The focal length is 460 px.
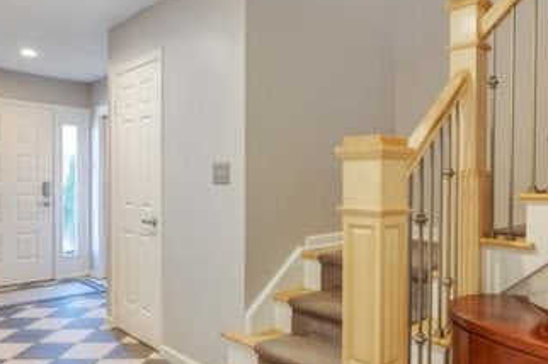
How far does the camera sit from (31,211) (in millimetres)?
5617

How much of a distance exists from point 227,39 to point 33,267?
429 centimetres

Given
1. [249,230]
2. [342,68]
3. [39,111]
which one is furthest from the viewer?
[39,111]

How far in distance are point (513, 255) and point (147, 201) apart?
2514mm

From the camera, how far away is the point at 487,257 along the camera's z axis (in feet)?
5.83

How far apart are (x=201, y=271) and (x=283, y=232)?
22.4 inches

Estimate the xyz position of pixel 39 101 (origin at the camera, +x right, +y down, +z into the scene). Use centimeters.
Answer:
(-274, -95, 570)

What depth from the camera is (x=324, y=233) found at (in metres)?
2.98

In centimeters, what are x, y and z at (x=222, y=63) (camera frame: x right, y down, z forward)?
(-29, -68, 272)

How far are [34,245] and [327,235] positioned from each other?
4133mm

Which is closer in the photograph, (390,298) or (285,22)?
(390,298)

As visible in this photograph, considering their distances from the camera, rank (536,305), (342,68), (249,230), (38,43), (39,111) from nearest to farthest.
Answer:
(536,305)
(249,230)
(342,68)
(38,43)
(39,111)

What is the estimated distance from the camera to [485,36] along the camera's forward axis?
71.1 inches

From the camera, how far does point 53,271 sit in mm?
5780

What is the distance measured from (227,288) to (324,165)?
3.17 ft

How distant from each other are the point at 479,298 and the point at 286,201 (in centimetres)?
136

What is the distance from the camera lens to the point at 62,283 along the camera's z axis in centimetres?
567

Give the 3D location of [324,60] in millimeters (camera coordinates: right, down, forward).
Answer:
(330, -773, 2951)

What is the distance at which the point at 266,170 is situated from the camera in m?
2.67

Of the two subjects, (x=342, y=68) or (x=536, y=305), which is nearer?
(x=536, y=305)

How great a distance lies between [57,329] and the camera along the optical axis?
3923mm

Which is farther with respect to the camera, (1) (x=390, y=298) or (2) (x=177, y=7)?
(2) (x=177, y=7)

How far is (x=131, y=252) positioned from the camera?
11.9 feet
